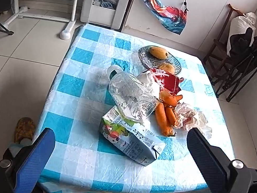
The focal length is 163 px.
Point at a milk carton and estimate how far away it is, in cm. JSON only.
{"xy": [131, 140], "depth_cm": 27.9}
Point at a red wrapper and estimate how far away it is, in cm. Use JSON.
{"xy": [164, 81], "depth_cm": 42.4}
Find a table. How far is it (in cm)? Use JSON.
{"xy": [78, 165], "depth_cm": 25.1}
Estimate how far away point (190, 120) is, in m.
0.355
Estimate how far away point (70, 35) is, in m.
1.168
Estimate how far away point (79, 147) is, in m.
0.275
